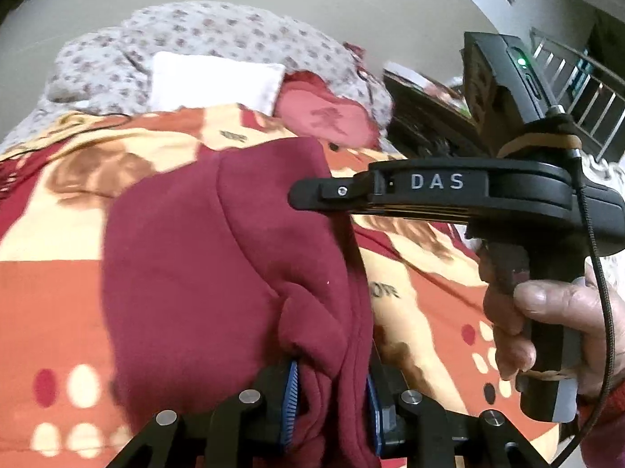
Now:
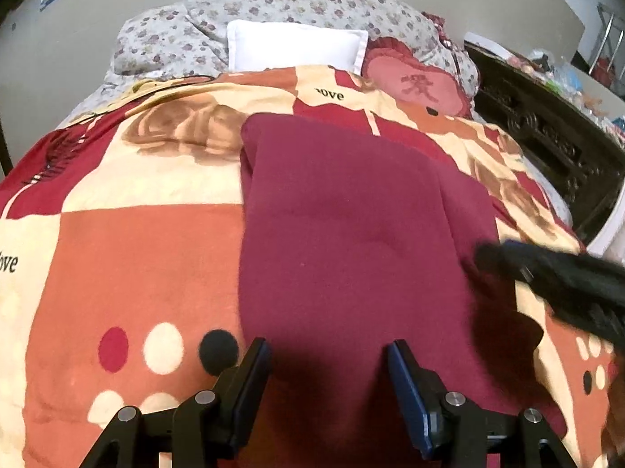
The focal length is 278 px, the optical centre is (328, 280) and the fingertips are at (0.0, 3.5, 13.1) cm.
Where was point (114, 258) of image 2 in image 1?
[40, 307]
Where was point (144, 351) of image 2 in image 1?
[68, 389]
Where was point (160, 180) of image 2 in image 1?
[74, 234]
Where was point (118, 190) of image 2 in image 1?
[40, 242]
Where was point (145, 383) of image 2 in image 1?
[72, 416]
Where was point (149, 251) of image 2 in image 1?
[67, 302]
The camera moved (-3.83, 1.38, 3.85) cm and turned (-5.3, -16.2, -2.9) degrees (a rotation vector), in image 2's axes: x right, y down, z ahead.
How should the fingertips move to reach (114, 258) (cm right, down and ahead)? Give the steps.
Match in image 1: (40, 307)
Lens distortion: too large to triangulate
Depth by eye ≈ 17.2 cm
Right of the camera ≈ -17.1 cm
Down from the camera ≈ -1.8 cm
Offset = (right, down, depth) - fingertips = (-17.1, -1.8, 17.2) - (0.0, 3.5, 13.1) = (-17.1, -5.3, 4.1) cm
Between the fingers? no
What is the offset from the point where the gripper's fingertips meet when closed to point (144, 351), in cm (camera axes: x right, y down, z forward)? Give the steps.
Match in image 1: (68, 389)
Lens distortion: too large to triangulate
Depth by eye ≈ 15.5 cm
Right of the camera ≈ -12.6 cm
Down from the camera ≈ 4.9 cm
Offset = (right, down, depth) - fingertips = (-12.6, 4.9, 15.5) - (0.0, 3.5, 13.1) = (-12.6, 1.4, 2.4) cm
Between the fingers? no
